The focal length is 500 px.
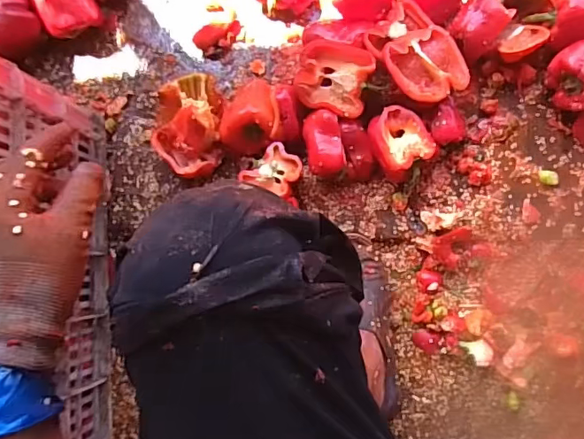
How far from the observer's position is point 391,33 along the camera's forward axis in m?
0.62

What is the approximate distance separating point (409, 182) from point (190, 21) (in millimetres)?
395

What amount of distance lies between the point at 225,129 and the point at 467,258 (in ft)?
1.19

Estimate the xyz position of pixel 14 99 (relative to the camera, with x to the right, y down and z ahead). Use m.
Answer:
(-0.285, -0.129, 0.560)

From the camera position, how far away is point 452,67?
0.61 meters

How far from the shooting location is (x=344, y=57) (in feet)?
2.01

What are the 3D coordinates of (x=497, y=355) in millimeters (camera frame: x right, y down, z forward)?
(265, 173, 620)

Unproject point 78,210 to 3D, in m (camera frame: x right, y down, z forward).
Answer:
(-0.136, -0.008, 0.348)

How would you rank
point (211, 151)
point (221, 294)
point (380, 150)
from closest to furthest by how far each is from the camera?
1. point (221, 294)
2. point (380, 150)
3. point (211, 151)

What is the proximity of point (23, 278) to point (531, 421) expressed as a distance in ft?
1.95

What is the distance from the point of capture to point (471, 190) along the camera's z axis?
0.64 meters

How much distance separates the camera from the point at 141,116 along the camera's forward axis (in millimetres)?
722

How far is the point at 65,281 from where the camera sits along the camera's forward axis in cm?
34.1

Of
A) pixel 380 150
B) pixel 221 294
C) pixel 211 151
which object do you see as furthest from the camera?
pixel 211 151

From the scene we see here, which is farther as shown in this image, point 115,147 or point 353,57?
point 115,147

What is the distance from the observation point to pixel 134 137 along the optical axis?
0.72 metres

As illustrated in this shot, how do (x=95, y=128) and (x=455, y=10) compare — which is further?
(x=95, y=128)

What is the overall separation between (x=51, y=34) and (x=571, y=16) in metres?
0.70

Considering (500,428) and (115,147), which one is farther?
(115,147)

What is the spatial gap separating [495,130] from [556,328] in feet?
0.91

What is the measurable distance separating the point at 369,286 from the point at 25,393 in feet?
1.25

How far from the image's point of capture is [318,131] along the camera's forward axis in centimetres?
63.4

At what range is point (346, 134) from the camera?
63.8cm
